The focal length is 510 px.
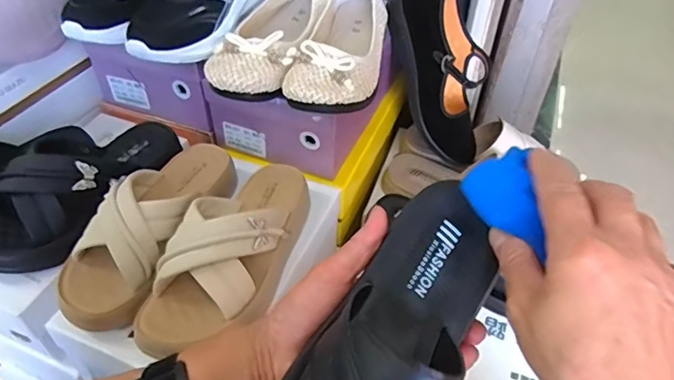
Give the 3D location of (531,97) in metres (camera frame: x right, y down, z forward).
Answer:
(0.369, -0.176, 0.990)

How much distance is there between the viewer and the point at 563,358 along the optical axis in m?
0.230

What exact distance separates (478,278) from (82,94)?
59.3 centimetres

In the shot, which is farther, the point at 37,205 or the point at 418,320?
the point at 37,205

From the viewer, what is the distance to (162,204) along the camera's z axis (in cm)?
47.2

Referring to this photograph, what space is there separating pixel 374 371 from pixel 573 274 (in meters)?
0.105

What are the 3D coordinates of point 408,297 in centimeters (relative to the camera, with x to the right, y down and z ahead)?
(4.3, 6.5, 30.8)

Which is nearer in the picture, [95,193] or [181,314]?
[181,314]

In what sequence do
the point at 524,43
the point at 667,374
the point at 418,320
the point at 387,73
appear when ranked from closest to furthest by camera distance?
1. the point at 667,374
2. the point at 418,320
3. the point at 387,73
4. the point at 524,43

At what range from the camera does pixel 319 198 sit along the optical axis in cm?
59.9

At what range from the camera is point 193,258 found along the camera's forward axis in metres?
0.437

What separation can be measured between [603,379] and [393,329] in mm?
116

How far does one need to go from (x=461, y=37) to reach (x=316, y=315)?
498 mm

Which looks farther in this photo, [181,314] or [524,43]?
[524,43]

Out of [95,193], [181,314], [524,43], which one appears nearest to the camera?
[181,314]

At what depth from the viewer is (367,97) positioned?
1.774 ft

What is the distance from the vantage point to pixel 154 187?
1.820 ft

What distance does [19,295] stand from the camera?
49.4cm

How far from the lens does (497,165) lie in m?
0.295

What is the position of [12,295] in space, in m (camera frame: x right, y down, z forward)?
(-0.326, 0.107, 0.494)

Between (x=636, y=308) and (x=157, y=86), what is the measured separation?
0.580m

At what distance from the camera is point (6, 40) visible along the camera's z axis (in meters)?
0.555

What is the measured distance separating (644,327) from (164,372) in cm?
26.1
